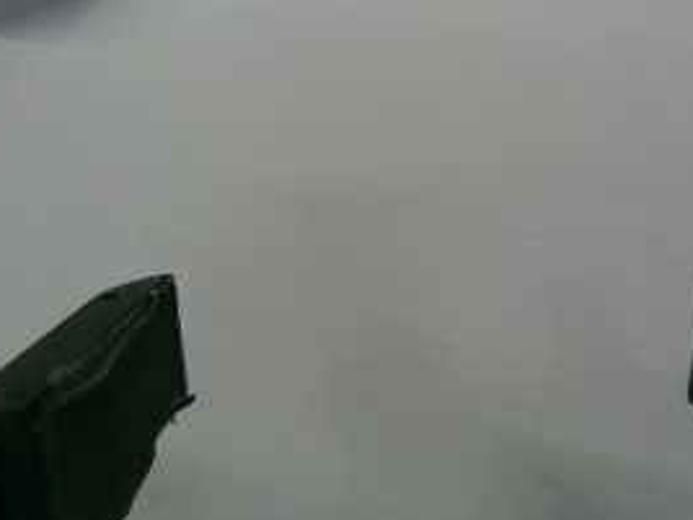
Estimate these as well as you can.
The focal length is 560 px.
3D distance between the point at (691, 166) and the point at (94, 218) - 193 mm
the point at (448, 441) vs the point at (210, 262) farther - The point at (210, 262)
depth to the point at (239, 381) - 147 mm
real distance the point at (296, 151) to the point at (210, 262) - 50 mm
